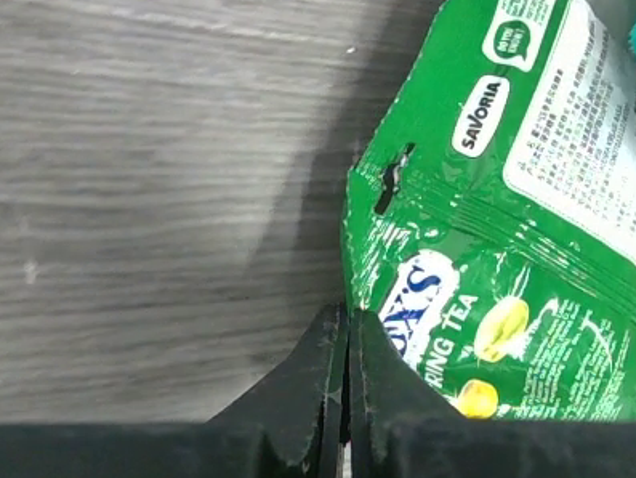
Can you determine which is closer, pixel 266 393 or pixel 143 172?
pixel 266 393

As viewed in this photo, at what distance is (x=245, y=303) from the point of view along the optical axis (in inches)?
5.96

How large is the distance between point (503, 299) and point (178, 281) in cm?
8.0

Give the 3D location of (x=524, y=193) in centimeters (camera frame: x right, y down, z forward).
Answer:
(5.2, -1.2, 15.6)

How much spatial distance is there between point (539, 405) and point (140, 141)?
0.118 m

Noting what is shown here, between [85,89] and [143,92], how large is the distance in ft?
0.037

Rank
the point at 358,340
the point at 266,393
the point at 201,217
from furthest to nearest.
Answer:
1. the point at 201,217
2. the point at 358,340
3. the point at 266,393

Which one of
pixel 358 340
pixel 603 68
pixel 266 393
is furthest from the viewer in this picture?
pixel 603 68

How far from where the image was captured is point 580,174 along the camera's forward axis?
0.163 metres

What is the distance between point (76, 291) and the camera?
0.439 ft

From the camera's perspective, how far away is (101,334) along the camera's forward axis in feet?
0.451

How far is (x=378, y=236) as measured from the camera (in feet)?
0.481

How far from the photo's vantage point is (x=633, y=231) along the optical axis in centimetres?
17.0

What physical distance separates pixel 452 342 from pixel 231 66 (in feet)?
0.275

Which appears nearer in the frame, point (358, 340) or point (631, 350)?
point (358, 340)

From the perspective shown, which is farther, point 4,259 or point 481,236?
point 481,236

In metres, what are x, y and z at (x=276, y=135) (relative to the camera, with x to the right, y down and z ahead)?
(-0.010, -0.024, 0.149)

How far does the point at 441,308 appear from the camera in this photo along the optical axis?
0.501 feet

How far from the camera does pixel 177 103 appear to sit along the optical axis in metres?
0.138

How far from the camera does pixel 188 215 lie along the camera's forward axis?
14.2cm

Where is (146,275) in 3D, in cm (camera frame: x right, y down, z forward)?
(-3.7, 0.8, 14.0)

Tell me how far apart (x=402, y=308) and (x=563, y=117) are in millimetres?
66
